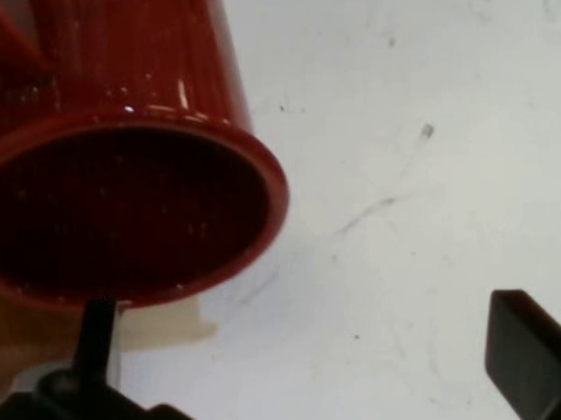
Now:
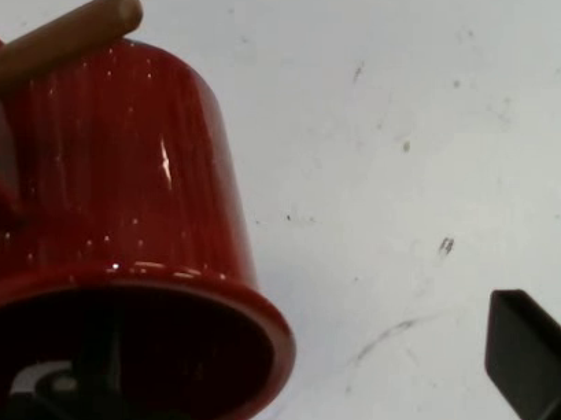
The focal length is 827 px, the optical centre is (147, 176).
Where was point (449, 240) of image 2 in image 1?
[429, 127]
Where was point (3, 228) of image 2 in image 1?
[30, 83]
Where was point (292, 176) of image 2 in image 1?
[285, 70]
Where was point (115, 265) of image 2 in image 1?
[133, 109]
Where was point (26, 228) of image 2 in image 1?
[51, 82]
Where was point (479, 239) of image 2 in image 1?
[458, 125]
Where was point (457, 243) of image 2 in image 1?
[436, 130]
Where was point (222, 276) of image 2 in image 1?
[226, 121]
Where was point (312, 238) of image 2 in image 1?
[303, 126]
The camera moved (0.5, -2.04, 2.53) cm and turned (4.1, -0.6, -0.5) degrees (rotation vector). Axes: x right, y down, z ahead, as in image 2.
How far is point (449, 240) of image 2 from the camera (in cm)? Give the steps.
Match in image 1: (429, 127)
Lens distortion: small
With the camera's turn undone = (429, 127) rotated by (-4.1, 0.6, 0.5) degrees = (438, 189)
Disparity in y = 189 - 240 = -51 px
Pixels from centre = 189 - 176 = 13 px
Depth = (focal length * move down - pixels from centre * move ahead) / disparity = (827 * (-2.04) - 13 * 2.53) / (-51) = (-1687.08 - 32.89) / (-51) = -1719.97 / (-51) = 33.7 cm
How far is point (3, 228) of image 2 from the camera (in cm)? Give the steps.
Match in image 1: (30, 83)
Lens distortion: small
With the camera's turn undone = (30, 83) rotated by (-4.1, 0.6, 0.5) degrees = (40, 142)
Disparity in y = 142 - 228 = -86 px
Pixels from centre = 142 - 176 = -34 px
Depth = (focal length * move down - pixels from centre * move ahead) / disparity = (827 * (-2.04) - (-34) * 2.53) / (-86) = (-1687.08 - (-86.02)) / (-86) = -1601.06 / (-86) = 18.6 cm
